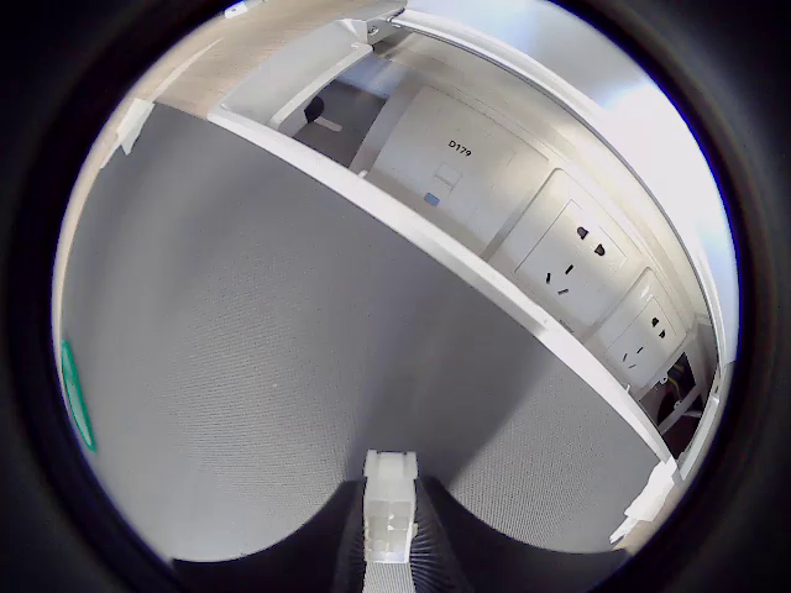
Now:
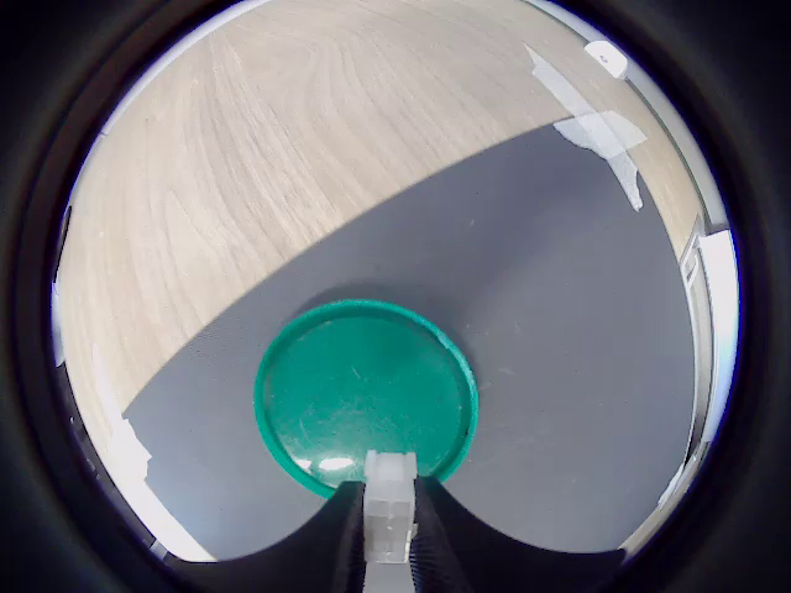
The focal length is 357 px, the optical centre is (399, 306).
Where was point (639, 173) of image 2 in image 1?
[161, 100]
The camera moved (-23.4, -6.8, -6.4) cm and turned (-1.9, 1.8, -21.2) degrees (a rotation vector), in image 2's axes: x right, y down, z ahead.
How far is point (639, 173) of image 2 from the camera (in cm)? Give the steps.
In image 1: (161, 100)
Lens distortion: too large to triangulate
Depth: about 14.0 cm
